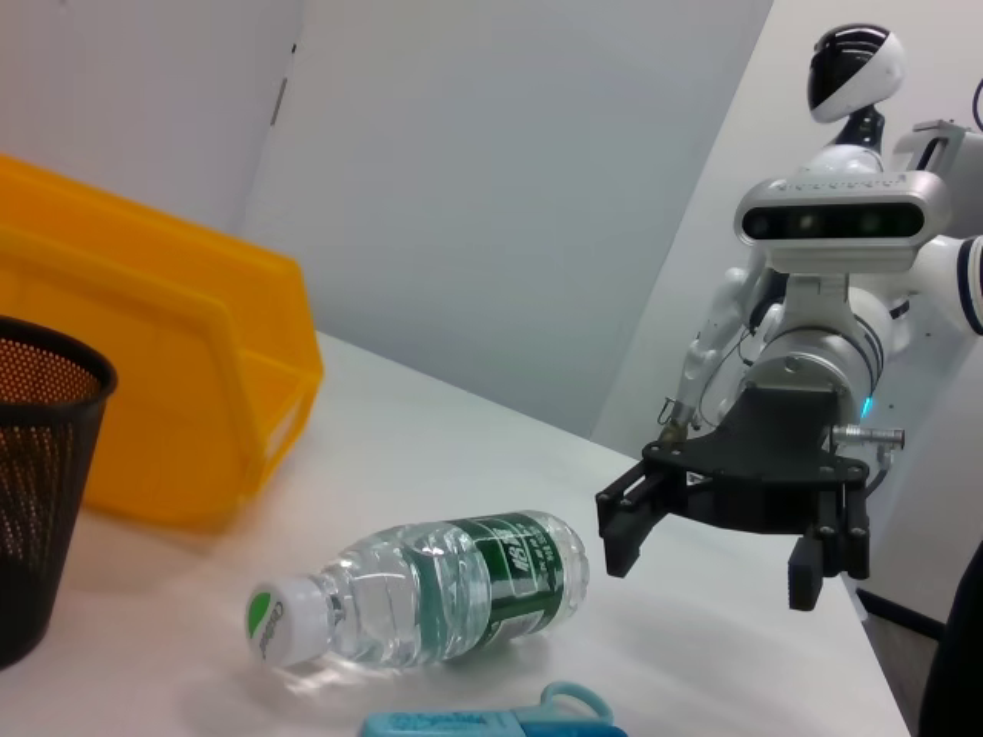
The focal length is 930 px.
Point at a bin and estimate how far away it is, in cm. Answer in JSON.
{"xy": [155, 386], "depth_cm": 41.8}
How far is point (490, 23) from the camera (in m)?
0.830
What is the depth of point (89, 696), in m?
0.332
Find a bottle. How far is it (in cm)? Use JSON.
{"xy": [423, 590], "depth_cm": 38.7}
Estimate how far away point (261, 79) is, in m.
0.811
